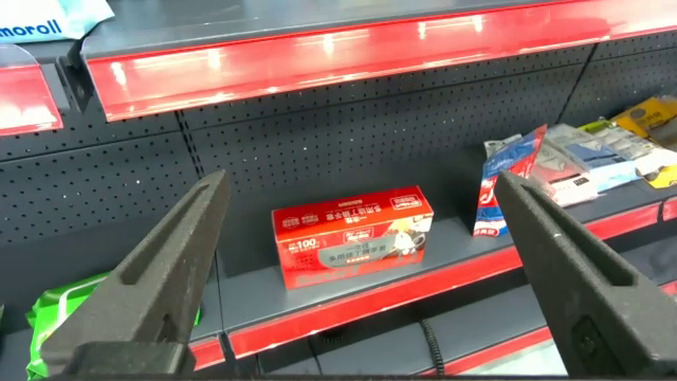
true length of the red box at pixel (354, 235) (millimetres): 237
viewer distance to the green wipes pack at pixel (53, 311) (millimetres): 501
